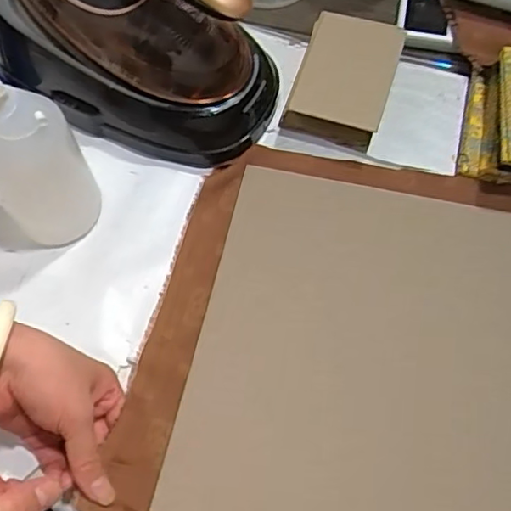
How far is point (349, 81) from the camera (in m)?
0.547
